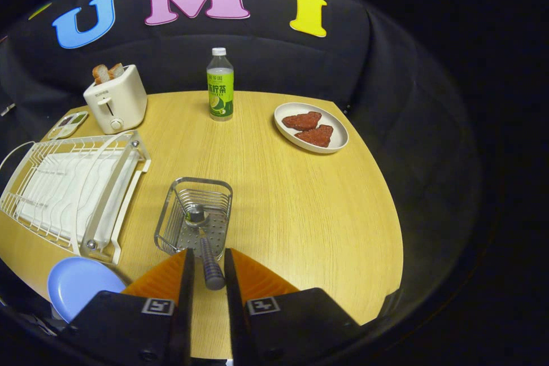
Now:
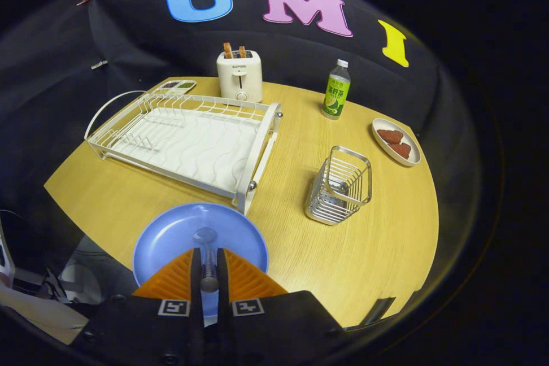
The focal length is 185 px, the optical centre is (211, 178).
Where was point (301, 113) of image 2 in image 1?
[186, 123]
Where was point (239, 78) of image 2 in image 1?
[107, 106]
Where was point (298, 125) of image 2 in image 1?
[179, 140]
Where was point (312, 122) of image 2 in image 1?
[197, 131]
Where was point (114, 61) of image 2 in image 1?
[21, 102]
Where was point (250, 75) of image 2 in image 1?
[117, 99]
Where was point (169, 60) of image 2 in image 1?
[68, 90]
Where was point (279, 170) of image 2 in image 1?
[146, 206]
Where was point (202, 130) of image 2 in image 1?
[78, 173]
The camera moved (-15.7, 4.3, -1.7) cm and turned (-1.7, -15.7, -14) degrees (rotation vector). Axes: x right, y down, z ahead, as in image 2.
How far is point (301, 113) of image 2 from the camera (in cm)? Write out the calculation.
Same point in image 1: (186, 123)
Lens distortion: too large to triangulate
Depth ≈ 42.9 cm
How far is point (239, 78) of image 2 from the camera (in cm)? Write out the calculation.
Same point in image 1: (107, 106)
Lens distortion: too large to triangulate
Depth ≈ 39.3 cm
